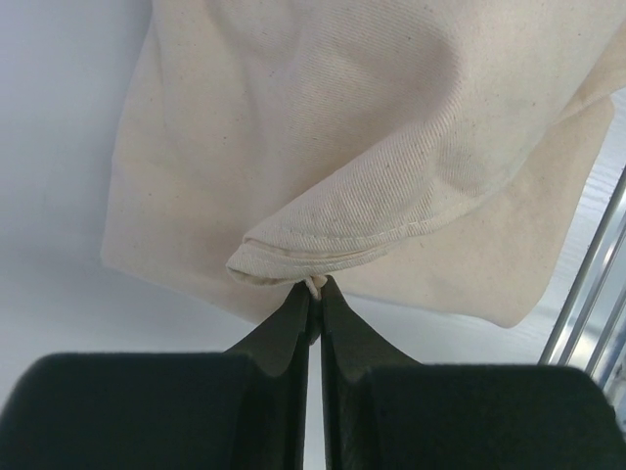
What's the z-distance of point (607, 438) from the camera in inches? Use a full sentence. The distance between the lens and point (607, 438) is 1.2 in.
What is the distance between the camera and point (106, 325) in inches? Use a full sentence. In this image, the depth of point (106, 325) is roughly 8.4 in.
Please compute the straight-line distance between point (593, 424) and point (278, 246). In inches, please. Use a full sentence. Measured in 3D, the distance from point (593, 424) to point (278, 246) is 4.4 in.
Please report the distance between the lens and point (392, 423). In inches, please. Use a full sentence. The camera's distance to point (392, 423) comes out to 1.2 in.
Give me the range from the camera to point (593, 424). In inches, please. Use a full sentence. The estimated depth of point (593, 424) from the camera is 1.2 in.
Can you tell me whether point (115, 122) or point (489, 249) is closer to the camera? Use a full sentence. Weighing point (115, 122) against point (489, 249) for camera distance, the nearer is point (115, 122).
